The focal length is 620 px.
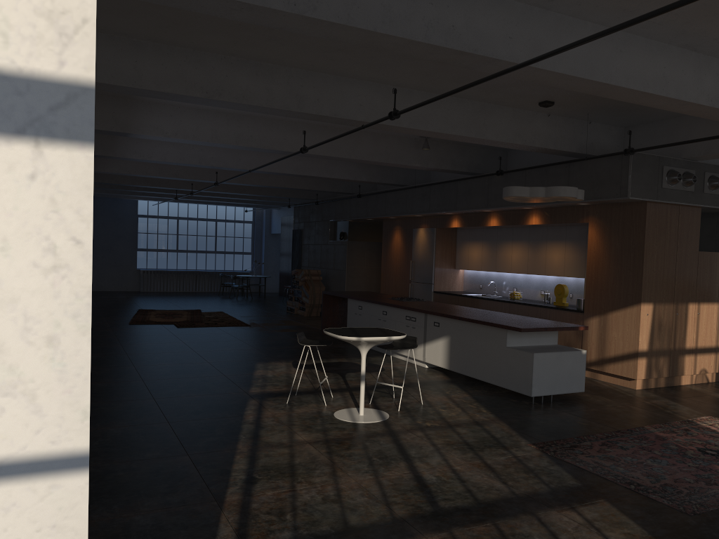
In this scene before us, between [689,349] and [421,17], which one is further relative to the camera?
[689,349]

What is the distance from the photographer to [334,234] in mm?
17777

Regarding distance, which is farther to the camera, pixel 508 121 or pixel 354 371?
pixel 354 371

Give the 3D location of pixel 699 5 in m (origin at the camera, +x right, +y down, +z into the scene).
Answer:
(2.59, -2.29, 5.13)

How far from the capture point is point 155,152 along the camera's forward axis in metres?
12.1

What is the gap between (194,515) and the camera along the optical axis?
13.9ft

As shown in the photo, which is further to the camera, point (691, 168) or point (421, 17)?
point (691, 168)

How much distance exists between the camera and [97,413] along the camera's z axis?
6.70 m

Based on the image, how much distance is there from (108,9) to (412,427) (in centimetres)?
501

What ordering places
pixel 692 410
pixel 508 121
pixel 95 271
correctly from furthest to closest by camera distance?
1. pixel 95 271
2. pixel 508 121
3. pixel 692 410

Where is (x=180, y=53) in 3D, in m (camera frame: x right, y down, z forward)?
(-2.22, -2.47, 6.69)

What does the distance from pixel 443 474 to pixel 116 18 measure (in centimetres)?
517

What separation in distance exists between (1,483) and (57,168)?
0.59 metres

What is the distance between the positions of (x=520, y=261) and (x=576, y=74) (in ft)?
22.1

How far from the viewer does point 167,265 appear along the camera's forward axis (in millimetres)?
24903

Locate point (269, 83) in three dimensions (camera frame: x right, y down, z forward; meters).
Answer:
(-1.34, -2.30, 7.17)

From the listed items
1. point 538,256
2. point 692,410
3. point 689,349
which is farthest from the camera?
point 538,256

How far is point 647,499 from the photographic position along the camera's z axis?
483 centimetres

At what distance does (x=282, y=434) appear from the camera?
6183 mm

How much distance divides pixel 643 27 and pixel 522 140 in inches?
130

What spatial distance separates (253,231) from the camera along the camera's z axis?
2644 cm

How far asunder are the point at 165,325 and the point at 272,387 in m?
6.86

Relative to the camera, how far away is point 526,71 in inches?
214
